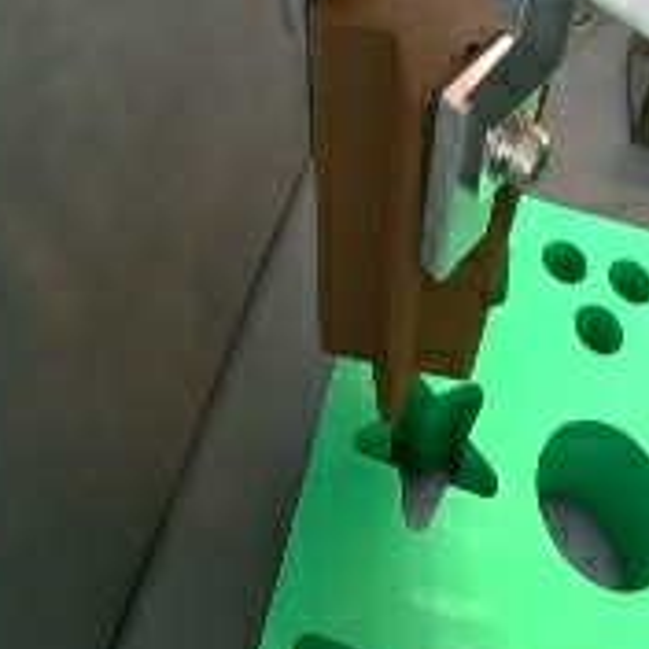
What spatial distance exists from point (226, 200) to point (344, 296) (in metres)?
0.166

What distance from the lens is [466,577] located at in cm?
20.3

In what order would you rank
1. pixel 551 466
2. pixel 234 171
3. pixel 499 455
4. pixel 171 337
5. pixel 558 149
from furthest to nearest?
pixel 558 149 > pixel 234 171 > pixel 171 337 > pixel 551 466 > pixel 499 455

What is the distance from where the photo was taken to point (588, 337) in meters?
0.269

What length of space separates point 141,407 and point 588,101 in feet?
1.151

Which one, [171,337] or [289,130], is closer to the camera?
[171,337]

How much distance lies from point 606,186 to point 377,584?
0.903 feet

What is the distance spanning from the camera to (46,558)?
0.225 metres

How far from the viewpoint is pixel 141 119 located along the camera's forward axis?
28.6cm

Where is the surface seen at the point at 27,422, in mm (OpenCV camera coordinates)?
(-114, 28, 227)

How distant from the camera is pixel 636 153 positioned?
0.387m

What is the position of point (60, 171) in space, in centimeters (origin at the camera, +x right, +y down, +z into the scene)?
(-11.4, -5.0, 25.2)

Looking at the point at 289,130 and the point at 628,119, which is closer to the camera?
the point at 289,130

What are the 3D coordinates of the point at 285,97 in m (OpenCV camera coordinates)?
(-0.024, -0.109, 0.366)

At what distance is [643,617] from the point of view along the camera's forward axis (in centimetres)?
19.6

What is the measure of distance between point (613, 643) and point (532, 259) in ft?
0.432

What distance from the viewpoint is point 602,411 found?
234 mm

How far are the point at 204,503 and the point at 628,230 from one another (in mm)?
230

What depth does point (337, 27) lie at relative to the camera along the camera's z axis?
12.3cm

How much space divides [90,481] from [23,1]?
0.158 meters

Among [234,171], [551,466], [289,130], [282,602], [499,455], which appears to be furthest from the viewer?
[289,130]

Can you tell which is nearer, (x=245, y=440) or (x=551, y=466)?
(x=551, y=466)

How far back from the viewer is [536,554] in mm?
207
